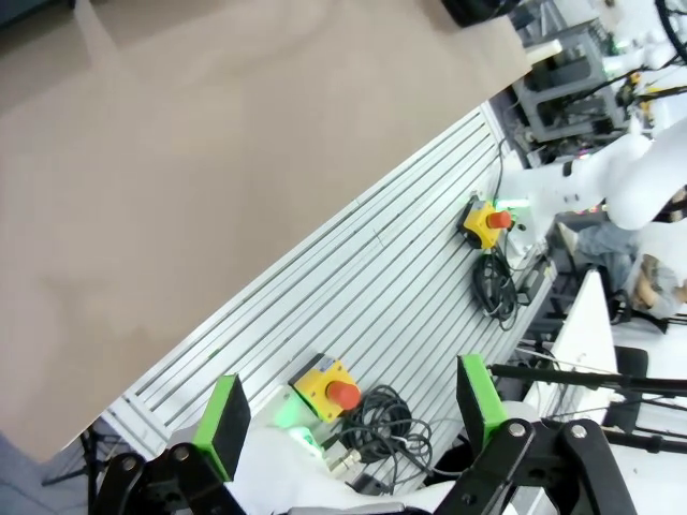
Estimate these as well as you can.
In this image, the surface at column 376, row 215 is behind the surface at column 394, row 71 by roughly 15.1 cm.
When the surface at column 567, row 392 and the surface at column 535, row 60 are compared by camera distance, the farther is the surface at column 535, row 60.
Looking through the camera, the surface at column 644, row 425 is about 180.8 cm away.
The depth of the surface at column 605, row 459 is 7.4 cm.
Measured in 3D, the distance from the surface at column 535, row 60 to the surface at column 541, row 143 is 184.6 cm.
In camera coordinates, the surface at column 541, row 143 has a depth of 271.2 cm.
